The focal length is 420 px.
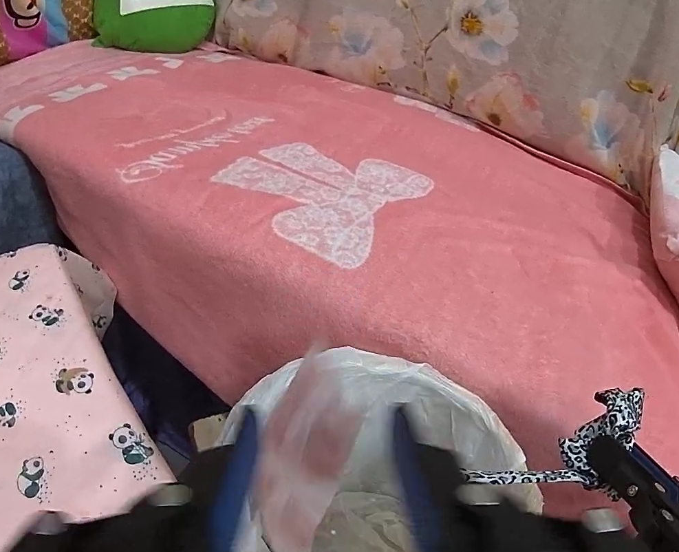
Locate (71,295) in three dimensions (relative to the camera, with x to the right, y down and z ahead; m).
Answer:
(-0.270, 0.016, 0.367)

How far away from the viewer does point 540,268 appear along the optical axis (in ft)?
1.633

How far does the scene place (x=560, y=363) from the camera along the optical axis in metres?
0.380

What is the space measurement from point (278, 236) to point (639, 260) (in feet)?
1.939

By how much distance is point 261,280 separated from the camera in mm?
410

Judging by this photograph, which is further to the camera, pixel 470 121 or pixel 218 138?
pixel 470 121

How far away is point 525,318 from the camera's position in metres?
0.421

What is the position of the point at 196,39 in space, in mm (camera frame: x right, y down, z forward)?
(-396, -678, 1020)

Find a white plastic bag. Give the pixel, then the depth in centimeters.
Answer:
(391,518), 41.3 centimeters

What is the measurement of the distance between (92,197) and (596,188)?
0.926 m

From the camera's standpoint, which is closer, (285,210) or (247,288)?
(247,288)

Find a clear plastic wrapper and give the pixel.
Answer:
[316,449]

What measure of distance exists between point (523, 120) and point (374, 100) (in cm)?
33.3

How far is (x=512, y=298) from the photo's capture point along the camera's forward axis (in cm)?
44.2

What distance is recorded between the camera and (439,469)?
0.093m

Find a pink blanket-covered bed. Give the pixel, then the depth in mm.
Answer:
[391,215], 510 mm

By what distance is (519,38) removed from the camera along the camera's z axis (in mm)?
721

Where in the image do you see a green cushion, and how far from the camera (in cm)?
(154,5), 90.0 cm

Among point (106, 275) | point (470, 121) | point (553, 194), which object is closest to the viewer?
point (106, 275)

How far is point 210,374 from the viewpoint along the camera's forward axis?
512 millimetres

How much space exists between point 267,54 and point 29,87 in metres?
0.630
